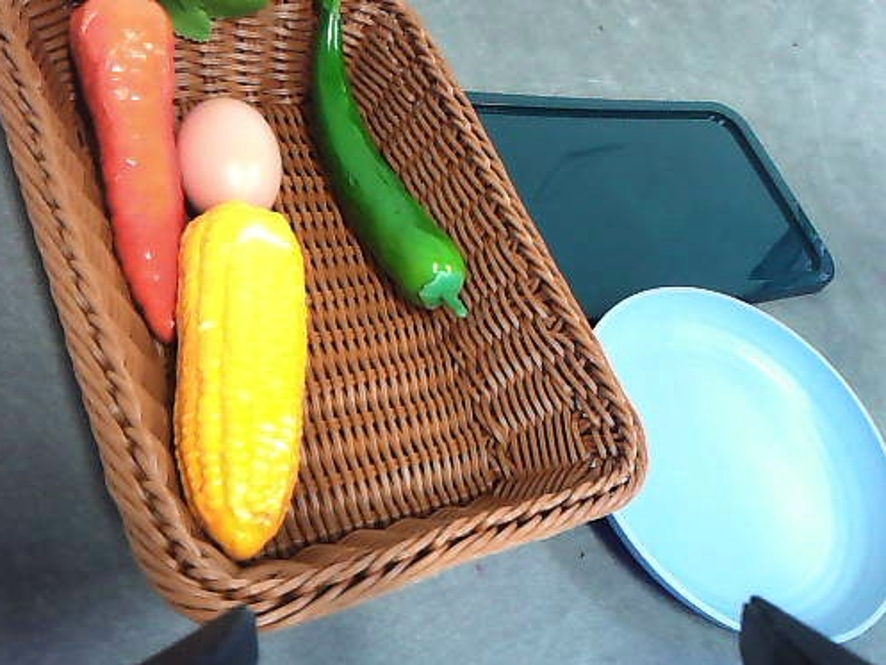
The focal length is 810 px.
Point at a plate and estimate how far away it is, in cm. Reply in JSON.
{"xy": [754, 464], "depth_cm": 44.2}
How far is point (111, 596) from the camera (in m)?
0.280
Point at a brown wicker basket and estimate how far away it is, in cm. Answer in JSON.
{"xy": [507, 484], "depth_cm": 35.2}
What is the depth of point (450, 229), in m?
0.384
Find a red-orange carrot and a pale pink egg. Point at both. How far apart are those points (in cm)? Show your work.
Red-orange carrot: pixel (132, 143), depth ≈ 31.3 cm
Pale pink egg: pixel (229, 154), depth ≈ 33.3 cm
Difference across the image ≈ 3.1 cm
Depth difference = 33.3 - 31.3 = 2.0 cm
Distance = √(difference across the image² + depth difference²) = √(3.1² + 2.0²) = 3.7 cm
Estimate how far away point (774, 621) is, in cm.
11.0
